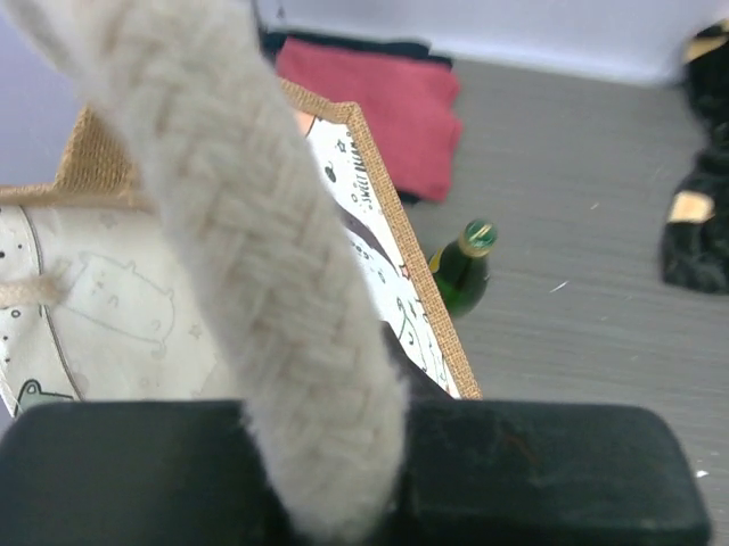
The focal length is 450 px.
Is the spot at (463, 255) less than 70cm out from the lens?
Yep
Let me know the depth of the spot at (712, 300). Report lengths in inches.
It's 20.8in away.
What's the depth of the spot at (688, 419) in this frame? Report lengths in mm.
Estimated at 486mm.
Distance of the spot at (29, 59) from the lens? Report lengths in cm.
Its depth is about 32.0cm.
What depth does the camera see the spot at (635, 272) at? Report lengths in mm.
Approximately 540mm.
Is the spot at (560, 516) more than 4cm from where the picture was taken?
Nope
